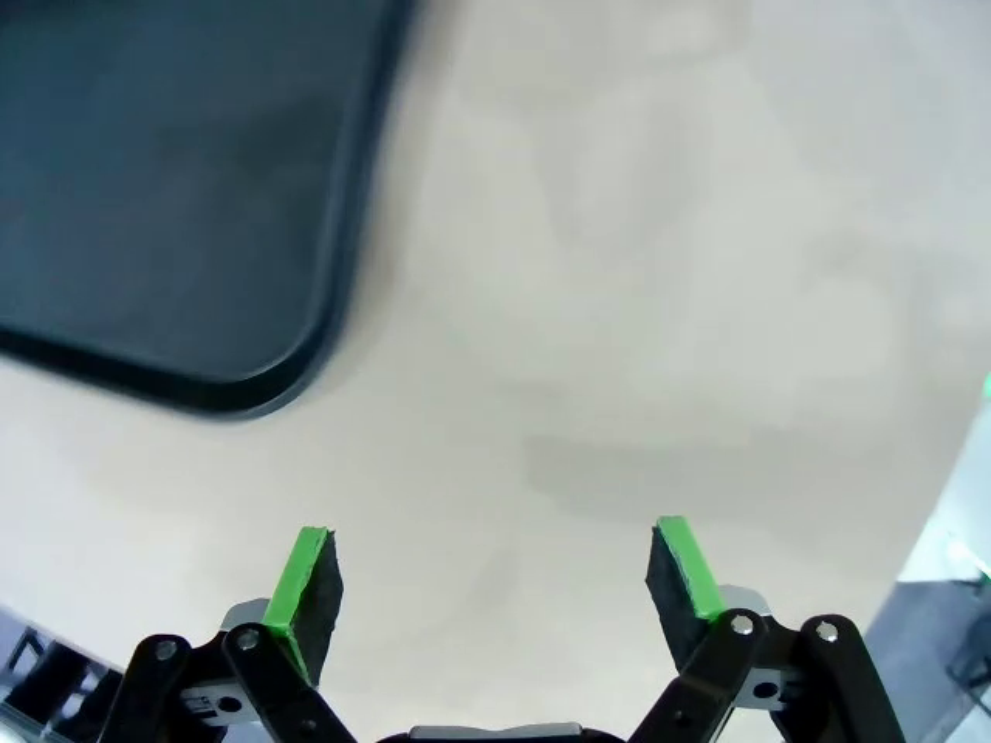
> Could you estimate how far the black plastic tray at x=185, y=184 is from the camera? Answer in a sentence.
The camera is 184 mm from the black plastic tray at x=185, y=184.
